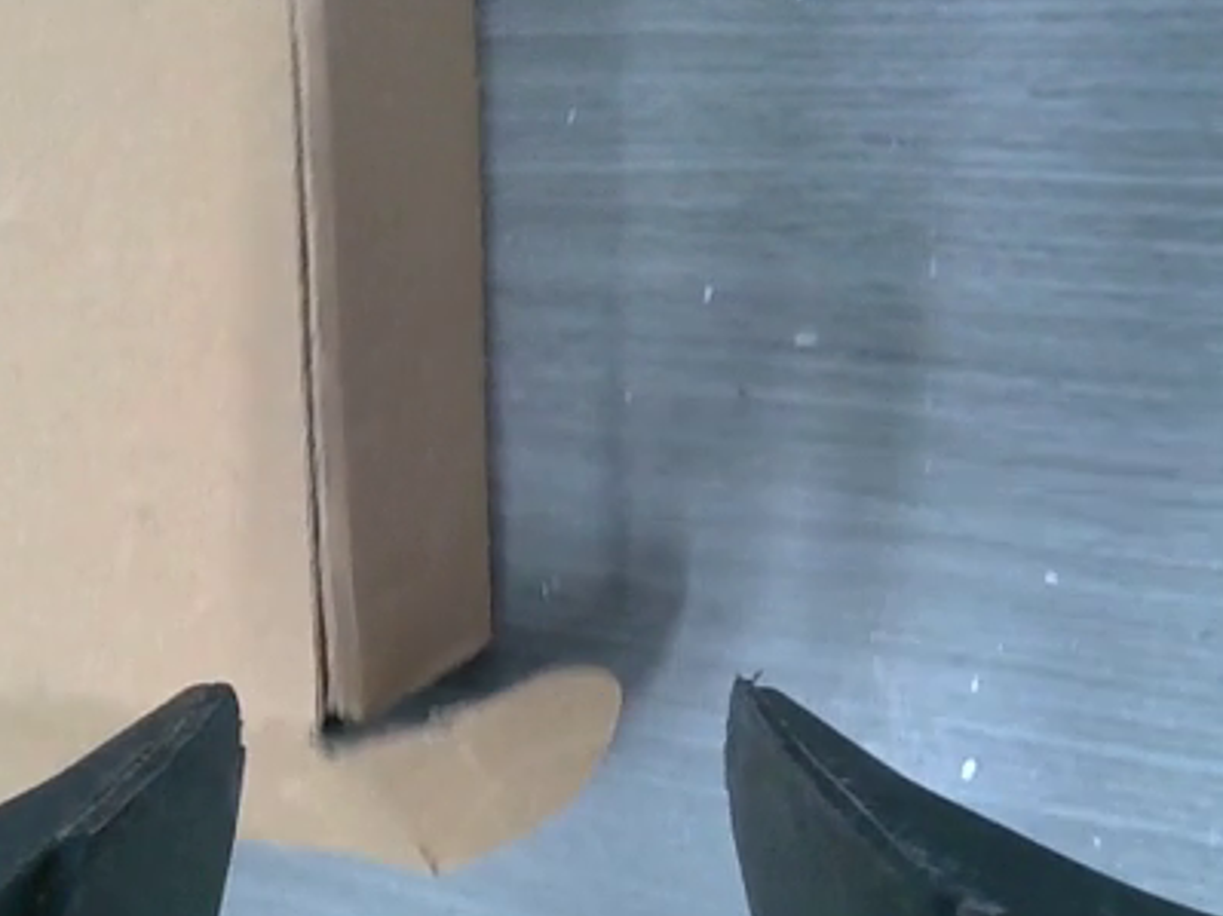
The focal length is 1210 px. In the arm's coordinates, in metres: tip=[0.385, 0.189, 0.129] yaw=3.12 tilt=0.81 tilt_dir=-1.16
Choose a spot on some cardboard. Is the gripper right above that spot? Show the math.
Cardboard: pixel (4, 268)
Spot straight below the gripper: (702, 567)
Error right in the image: about -0.122 m
Error up in the image: about 0.061 m
Image right, in the arm's axes = (cos(yaw), sin(yaw)) = (cos(3.12), sin(3.12)) = (-1.000, 0.022)
Image up, in the arm's axes = (-sin(yaw), cos(yaw)) = (-0.022, -1.000)
Move = error right * image right + error up * image up = -0.122 * (-1.000, 0.022) + 0.061 * (-0.022, -1.000) = (0.121, -0.064) m
New position = tip + move = (0.385, 0.189) + (0.121, -0.064) = (0.506, 0.125) m
Length of the move = sqrt(0.121^2 + (-0.064)^2) = 0.137 m
Lined up (within 0.02 m)? 0.137 >= 0.02, so no
